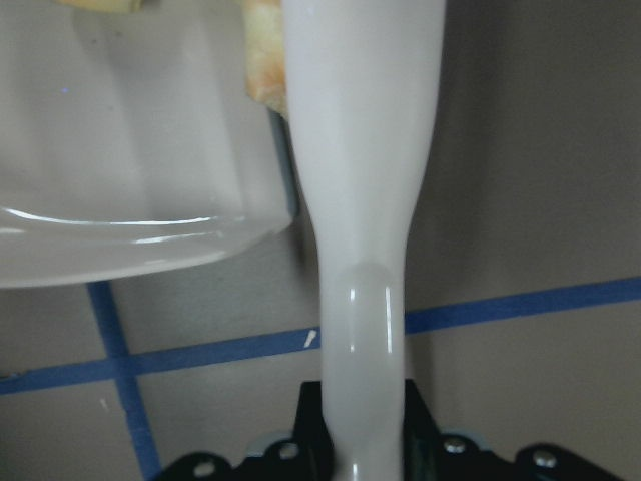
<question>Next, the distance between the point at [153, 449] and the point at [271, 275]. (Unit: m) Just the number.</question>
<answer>0.101</answer>
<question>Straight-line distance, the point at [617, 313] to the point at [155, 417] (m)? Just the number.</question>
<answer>0.204</answer>
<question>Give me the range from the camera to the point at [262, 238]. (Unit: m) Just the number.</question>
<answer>0.184</answer>
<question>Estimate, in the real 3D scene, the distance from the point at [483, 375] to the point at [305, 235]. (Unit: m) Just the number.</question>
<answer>0.098</answer>
